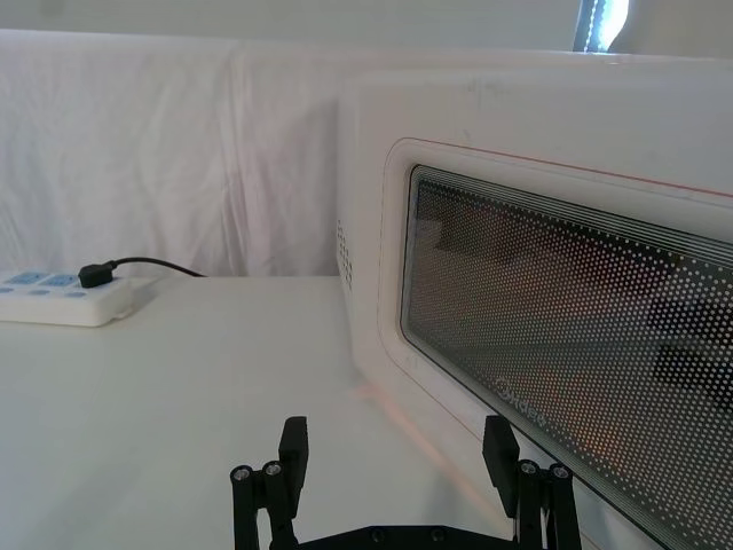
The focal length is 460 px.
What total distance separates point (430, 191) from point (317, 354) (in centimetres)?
22.9

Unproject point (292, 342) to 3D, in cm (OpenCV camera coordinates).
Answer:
(-7.9, 6.8, 46.1)

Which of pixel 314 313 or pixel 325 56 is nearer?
pixel 314 313

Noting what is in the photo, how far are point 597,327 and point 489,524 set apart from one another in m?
0.15

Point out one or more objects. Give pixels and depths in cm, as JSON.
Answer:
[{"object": "white power strip", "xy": [56, 300], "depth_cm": 47.3}]

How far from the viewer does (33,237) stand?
643 mm

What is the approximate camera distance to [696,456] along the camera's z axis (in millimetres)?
153

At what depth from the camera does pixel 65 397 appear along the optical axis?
366 mm

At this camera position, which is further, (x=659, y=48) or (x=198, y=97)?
(x=659, y=48)

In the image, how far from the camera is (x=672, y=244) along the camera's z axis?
15.3 cm

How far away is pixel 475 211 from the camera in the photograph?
0.24m

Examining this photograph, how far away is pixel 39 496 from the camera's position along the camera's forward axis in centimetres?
27.3

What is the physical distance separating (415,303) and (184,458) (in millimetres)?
188

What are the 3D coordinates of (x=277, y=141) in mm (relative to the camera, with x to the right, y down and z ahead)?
(-129, -185, 630)

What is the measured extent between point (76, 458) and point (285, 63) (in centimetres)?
50.6

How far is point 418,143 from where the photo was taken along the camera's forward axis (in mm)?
266

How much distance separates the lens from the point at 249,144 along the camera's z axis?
0.63 meters

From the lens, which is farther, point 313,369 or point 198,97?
point 198,97
